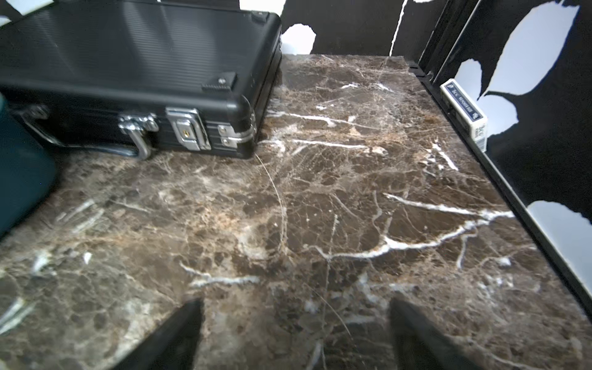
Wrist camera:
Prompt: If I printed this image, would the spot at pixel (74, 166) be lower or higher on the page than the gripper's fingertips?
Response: Higher.

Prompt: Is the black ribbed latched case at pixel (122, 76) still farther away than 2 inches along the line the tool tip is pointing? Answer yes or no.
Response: Yes.

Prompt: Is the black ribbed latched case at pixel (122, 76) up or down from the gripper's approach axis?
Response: Up.

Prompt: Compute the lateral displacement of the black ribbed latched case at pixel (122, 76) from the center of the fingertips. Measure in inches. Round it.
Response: 6 inches to the left.

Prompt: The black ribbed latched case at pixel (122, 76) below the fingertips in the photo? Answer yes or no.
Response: No.

